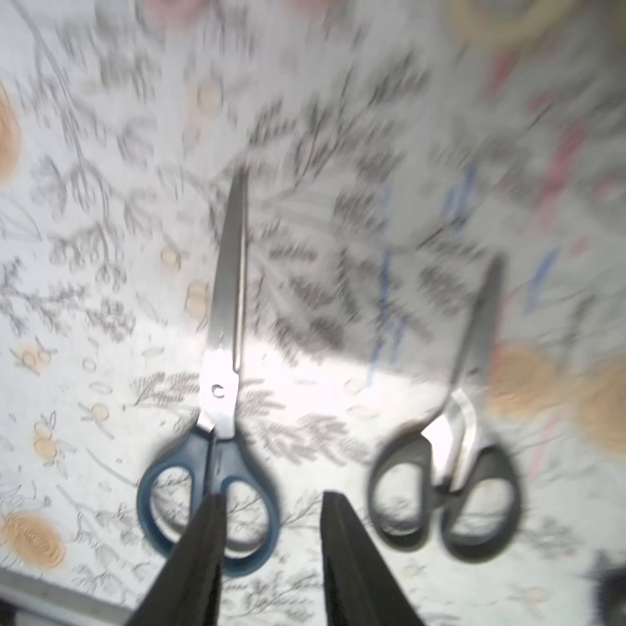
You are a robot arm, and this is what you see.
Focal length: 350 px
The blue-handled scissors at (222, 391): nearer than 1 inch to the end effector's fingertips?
nope
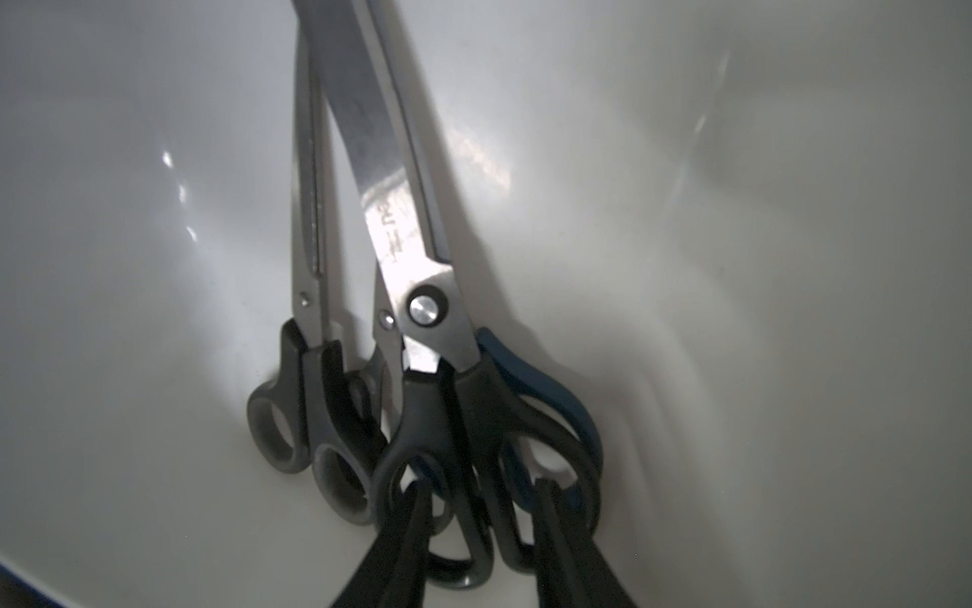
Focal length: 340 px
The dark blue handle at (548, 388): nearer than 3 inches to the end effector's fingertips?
yep
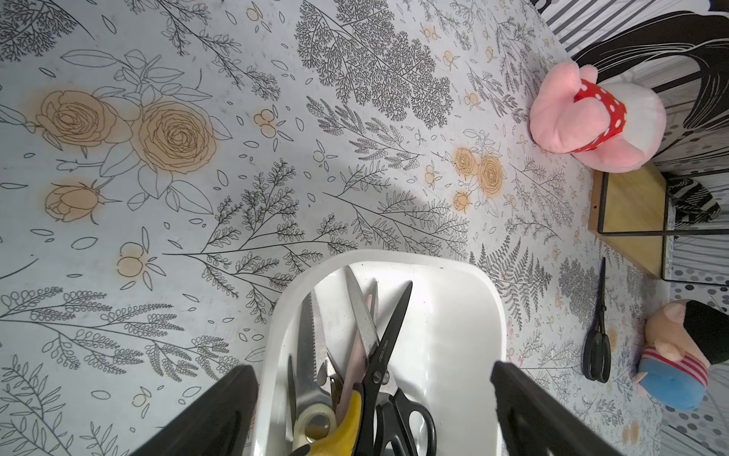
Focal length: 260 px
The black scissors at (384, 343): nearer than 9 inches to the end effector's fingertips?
yep
